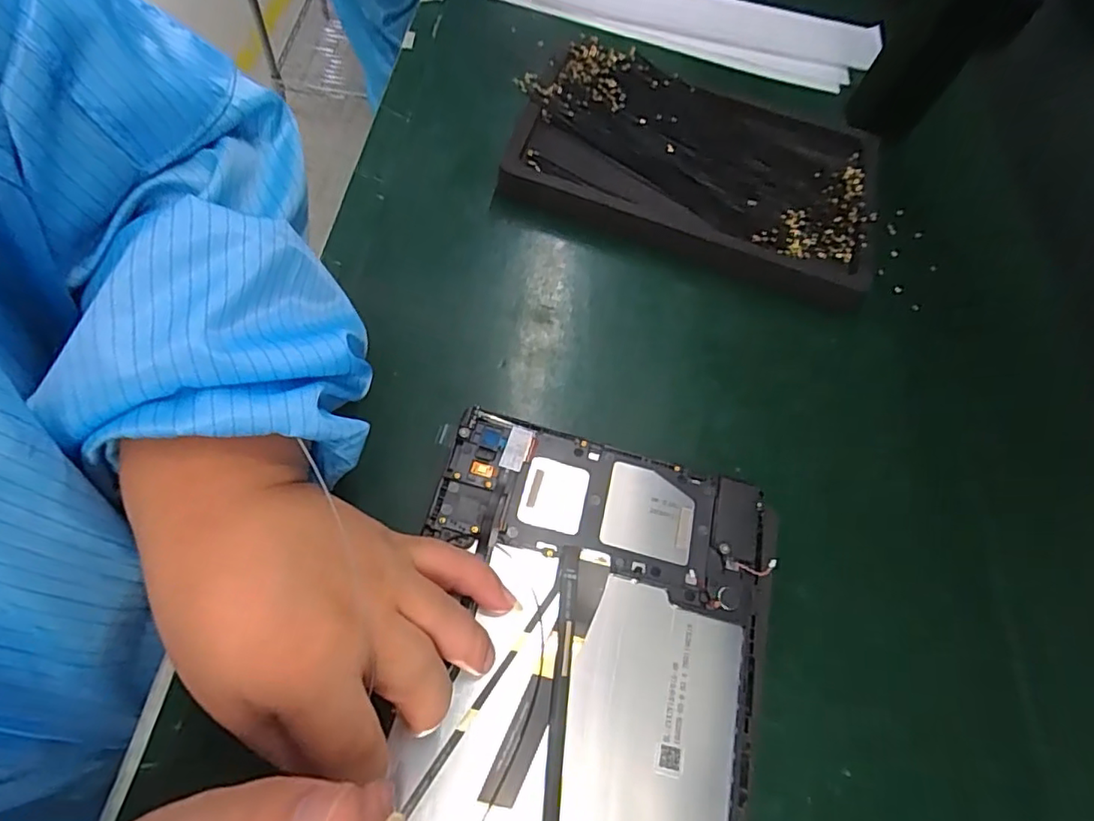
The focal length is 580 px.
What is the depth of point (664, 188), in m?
0.378
